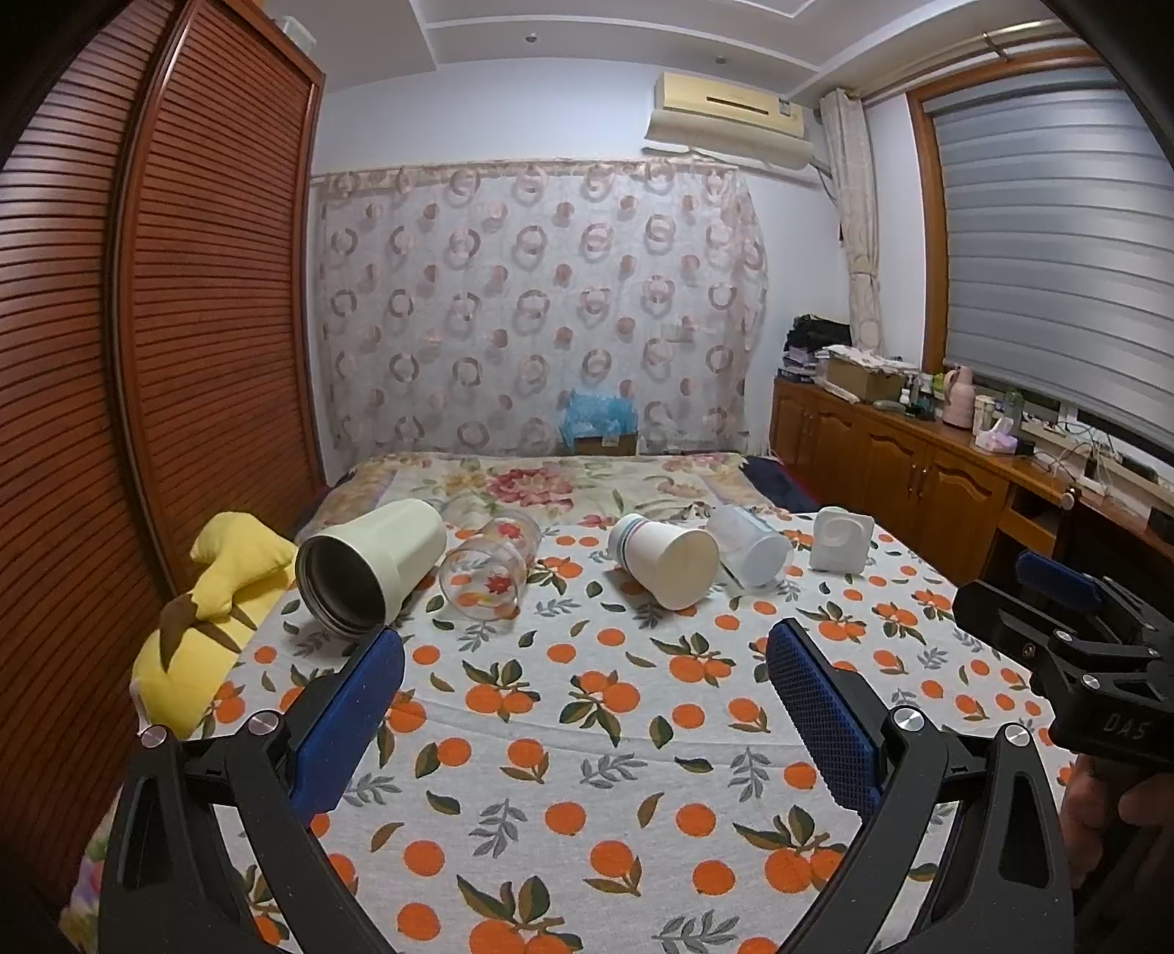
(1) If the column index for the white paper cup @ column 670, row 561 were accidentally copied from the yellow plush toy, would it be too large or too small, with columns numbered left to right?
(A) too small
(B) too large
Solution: A
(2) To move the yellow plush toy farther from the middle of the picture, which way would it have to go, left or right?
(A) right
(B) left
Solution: B
